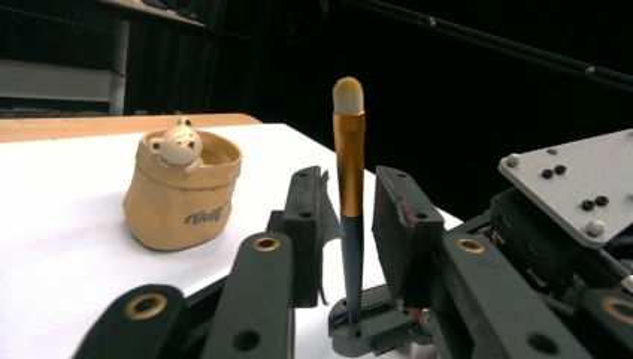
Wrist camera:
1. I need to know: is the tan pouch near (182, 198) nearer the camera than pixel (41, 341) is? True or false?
false
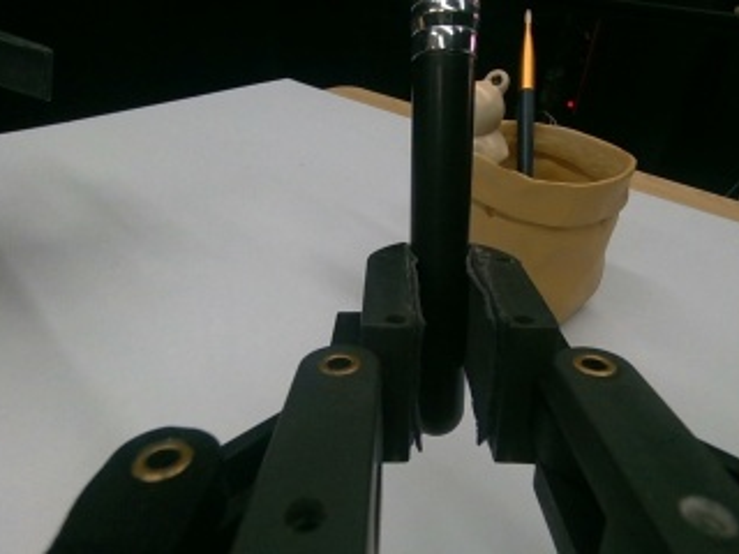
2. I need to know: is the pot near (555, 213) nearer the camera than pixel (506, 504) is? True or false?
false
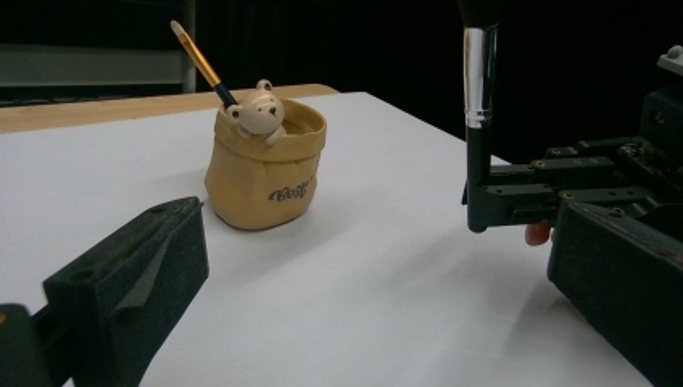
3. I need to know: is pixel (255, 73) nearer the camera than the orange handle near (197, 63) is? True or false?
false
